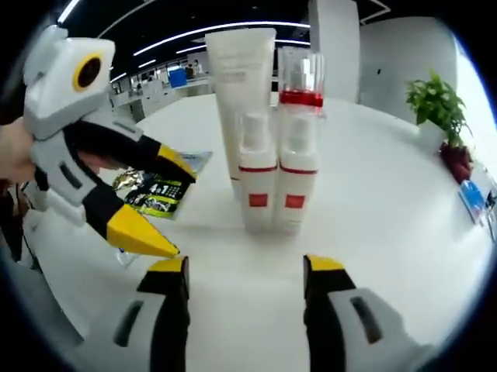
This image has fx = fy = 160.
Query: If the image is covered over from the bottom upward, is the white tube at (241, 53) hidden before the white bottle at (258, 158)?
Result: no
Query: With y measured downward from the top of the image, whose center has the lower y number, the white tube or the white bottle at (258, 158)?
Result: the white tube
